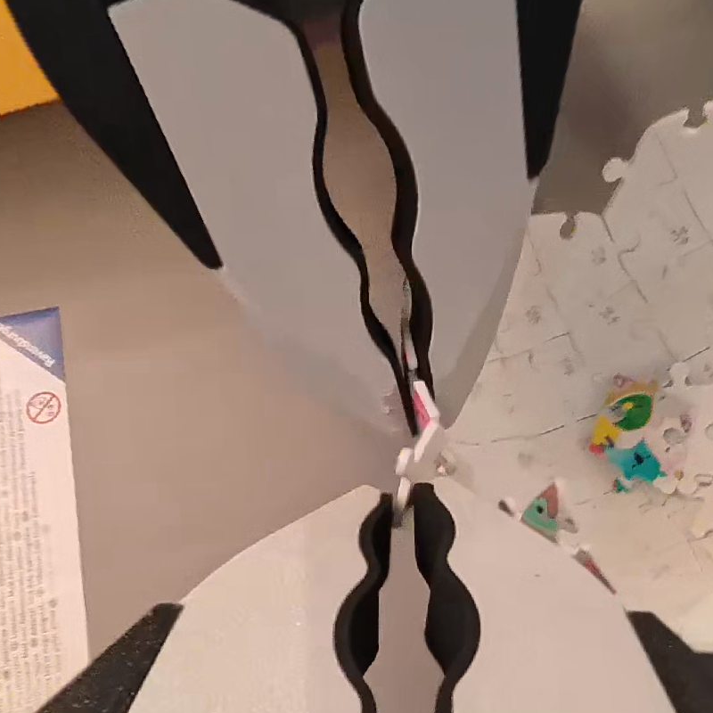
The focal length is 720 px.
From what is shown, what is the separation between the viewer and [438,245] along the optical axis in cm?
14.4

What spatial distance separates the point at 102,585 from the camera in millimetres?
229

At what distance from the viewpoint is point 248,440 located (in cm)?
24.4

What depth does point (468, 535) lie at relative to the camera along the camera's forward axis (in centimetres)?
10.6

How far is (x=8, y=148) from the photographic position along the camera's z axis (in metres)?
0.314

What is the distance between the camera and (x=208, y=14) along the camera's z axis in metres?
0.131

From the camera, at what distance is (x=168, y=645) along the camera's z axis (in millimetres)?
84
